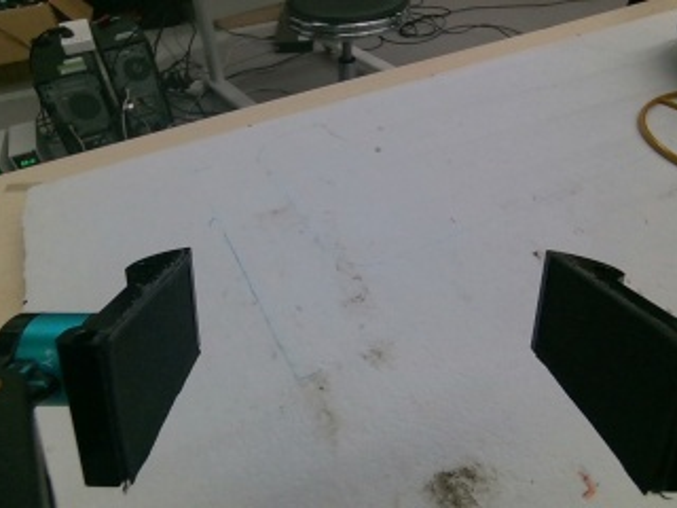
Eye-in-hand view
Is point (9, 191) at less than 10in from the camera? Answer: no
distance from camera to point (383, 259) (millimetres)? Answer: about 297mm
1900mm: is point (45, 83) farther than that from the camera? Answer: no
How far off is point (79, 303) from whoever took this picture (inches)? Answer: about 11.0in
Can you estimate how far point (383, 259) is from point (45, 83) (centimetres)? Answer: about 131.3cm
